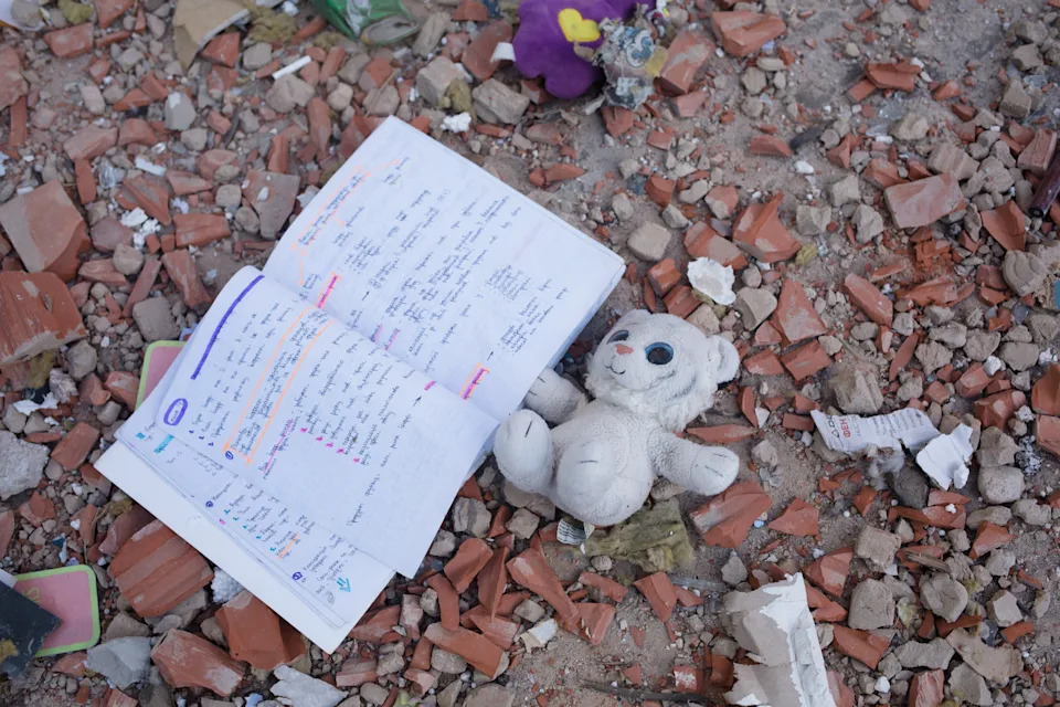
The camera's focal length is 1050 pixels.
- Where along the depth axis is the gray stone at (986, 656), counting from the camera?
1. 58.5 in
2. 17.6 in
3. 32.1 in
4. 106.7 in
- 3
- Give an estimate of the distance between the white paper scrap at (876, 430) and the stuffed toy at (622, 422).
1. 15.0 in
2. 24.4 in
3. 9.2 in
4. 39.8 in
- 3
- Taking depth into account, what's the distance between the open notebook at (358, 379) and the gray stone at (986, 656)?
1. 4.8 in
2. 2.3 in
3. 10.1 in
4. 21.2 in
- 4
